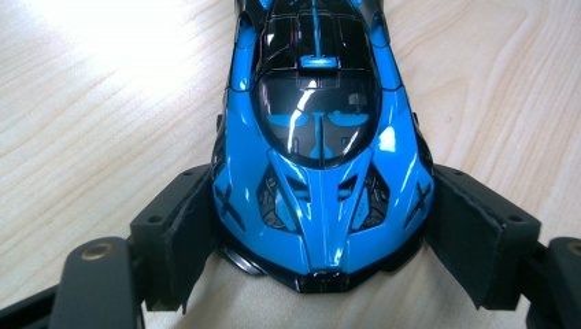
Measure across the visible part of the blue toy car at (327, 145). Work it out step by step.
Physical size ≈ 6.1 cm
Endpoints: (215, 145), (426, 145)
Size in pixels = 426 − 215 = 211 px
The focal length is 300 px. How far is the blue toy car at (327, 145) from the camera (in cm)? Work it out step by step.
Distance from the camera = focal length × physical size ÷ size in pixels = 300 × 6.1 ÷ 211 = 8.7 cm
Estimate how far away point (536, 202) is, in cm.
11.1
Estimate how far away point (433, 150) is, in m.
0.12
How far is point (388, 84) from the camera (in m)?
0.09
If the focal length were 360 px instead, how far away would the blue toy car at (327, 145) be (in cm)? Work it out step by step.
Distance from the camera = focal length × physical size ÷ size in pixels = 360 × 6.1 ÷ 211 = 10.4 cm
